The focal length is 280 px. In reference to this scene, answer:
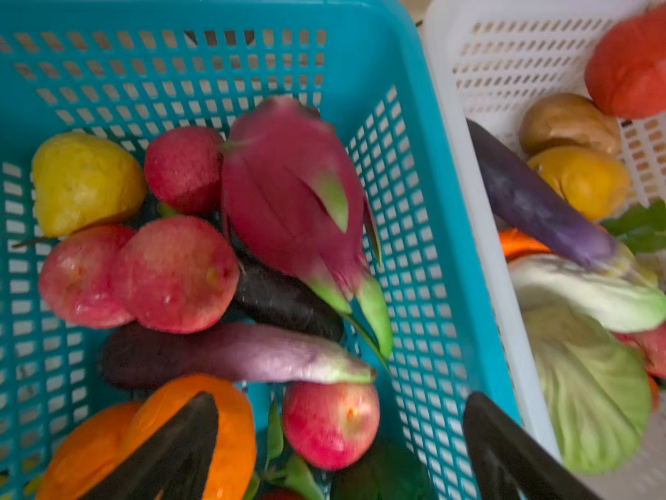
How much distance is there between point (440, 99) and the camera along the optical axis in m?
0.16

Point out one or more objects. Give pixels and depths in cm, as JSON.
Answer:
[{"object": "magenta dragon fruit", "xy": [288, 186], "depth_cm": 15.2}, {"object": "yellow fruit", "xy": [81, 182], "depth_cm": 16.3}, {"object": "orange", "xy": [86, 450], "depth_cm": 13.6}]

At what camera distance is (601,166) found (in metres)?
0.21

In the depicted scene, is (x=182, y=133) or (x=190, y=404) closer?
(x=190, y=404)

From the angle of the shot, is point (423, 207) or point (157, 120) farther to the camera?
point (157, 120)

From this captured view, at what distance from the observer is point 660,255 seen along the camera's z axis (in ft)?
0.82

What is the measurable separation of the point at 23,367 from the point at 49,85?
0.470ft

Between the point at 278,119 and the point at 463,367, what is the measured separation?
16.4cm

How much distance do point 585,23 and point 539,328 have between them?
8.74 inches

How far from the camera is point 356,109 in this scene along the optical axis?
204 mm

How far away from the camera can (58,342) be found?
171 mm

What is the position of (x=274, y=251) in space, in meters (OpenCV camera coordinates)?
(-0.034, 0.001, 0.168)

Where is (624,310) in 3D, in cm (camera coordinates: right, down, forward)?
(22.9, 4.4, 21.1)

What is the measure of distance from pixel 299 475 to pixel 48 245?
0.20m

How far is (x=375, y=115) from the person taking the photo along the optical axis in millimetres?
188

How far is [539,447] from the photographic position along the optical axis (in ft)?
0.22

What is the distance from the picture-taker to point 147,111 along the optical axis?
0.616 feet
